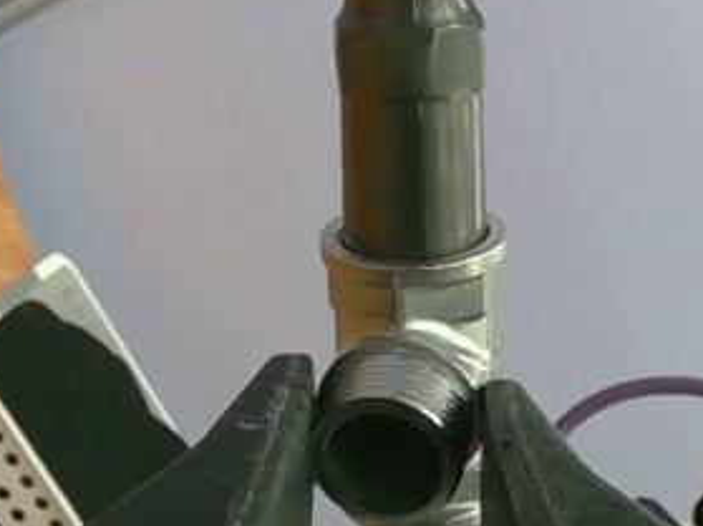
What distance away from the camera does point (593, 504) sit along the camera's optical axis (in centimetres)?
9.5

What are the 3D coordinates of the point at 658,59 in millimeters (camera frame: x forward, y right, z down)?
(910, 262, -173)

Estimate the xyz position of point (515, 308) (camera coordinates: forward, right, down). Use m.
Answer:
(0.913, 0.139, 0.038)

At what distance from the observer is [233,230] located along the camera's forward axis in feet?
3.24

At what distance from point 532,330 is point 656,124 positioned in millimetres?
202

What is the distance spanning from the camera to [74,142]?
1037mm

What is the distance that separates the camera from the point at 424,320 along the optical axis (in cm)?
14.5

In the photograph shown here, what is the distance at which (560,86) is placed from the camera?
3.042 ft

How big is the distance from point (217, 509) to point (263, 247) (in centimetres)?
88.7

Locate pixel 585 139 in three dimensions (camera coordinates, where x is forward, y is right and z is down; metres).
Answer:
(0.916, 0.200, -0.105)

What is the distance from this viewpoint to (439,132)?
0.14 metres

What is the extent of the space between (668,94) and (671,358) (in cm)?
22.2

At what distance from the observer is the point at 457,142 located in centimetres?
13.9

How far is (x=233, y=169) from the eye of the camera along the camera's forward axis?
995 mm

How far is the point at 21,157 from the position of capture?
1047 mm

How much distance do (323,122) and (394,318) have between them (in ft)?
2.78

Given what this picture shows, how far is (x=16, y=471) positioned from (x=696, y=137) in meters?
0.60
